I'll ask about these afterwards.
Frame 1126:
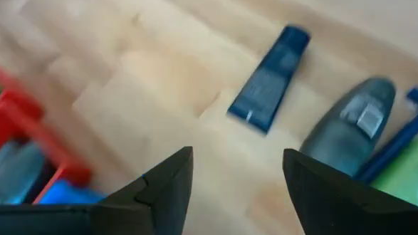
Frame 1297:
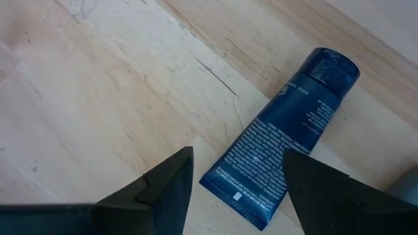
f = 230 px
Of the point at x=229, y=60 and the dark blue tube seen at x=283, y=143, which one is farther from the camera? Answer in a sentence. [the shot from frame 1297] Measured from the camera, the farther of the dark blue tube seen at x=283, y=143 and the point at x=229, y=60 is the point at x=229, y=60.
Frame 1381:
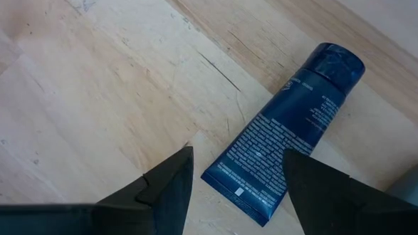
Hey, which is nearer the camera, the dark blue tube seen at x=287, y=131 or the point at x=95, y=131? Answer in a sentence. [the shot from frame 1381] From the camera's viewpoint, the closer of the dark blue tube seen at x=287, y=131 and the point at x=95, y=131 is the dark blue tube seen at x=287, y=131.
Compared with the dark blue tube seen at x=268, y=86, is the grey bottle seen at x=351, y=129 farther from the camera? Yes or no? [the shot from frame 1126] no
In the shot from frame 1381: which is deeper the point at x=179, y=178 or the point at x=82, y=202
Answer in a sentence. Of the point at x=179, y=178 and the point at x=82, y=202, the more distant from the viewpoint is the point at x=82, y=202.
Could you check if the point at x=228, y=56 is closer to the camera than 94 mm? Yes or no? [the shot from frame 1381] no
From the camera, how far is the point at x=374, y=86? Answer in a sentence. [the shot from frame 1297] The depth of the point at x=374, y=86 is 154 mm.
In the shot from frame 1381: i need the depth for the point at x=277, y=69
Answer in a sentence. The point at x=277, y=69 lies at roughly 161 mm from the camera.
